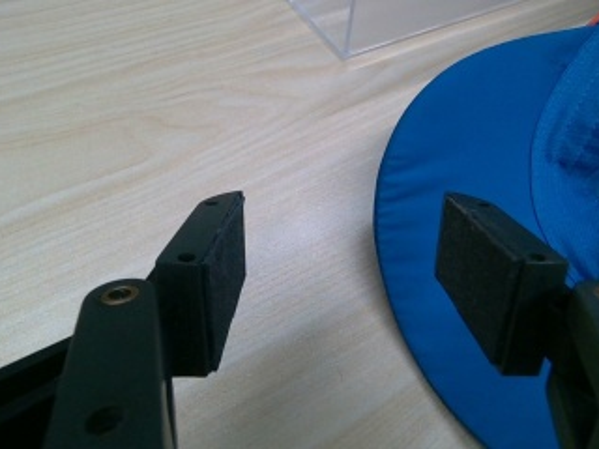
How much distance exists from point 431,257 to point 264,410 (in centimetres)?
7.4

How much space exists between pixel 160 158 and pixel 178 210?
1.10 inches

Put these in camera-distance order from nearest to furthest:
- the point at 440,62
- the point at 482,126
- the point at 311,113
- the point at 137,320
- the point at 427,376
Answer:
the point at 137,320
the point at 427,376
the point at 482,126
the point at 311,113
the point at 440,62

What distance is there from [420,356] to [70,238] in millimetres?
128

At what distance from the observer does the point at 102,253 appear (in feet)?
0.478

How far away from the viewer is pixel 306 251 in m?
0.150

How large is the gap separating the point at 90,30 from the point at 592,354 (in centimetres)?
24.5

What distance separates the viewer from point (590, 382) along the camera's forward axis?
0.195ft

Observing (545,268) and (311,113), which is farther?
(311,113)

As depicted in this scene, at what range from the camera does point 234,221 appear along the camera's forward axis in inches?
3.79

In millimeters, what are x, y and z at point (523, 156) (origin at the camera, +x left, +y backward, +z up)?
(-86, -152, 26)

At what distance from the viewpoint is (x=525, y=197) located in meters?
0.152

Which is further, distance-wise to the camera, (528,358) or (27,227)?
(27,227)

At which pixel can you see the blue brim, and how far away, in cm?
(412,223), 13.9 cm

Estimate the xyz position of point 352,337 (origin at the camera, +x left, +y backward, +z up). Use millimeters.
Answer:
(-18, -134, -38)

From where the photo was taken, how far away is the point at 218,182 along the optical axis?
0.538ft

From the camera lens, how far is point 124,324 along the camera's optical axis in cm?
6.5

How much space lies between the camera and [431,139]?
5.53 inches
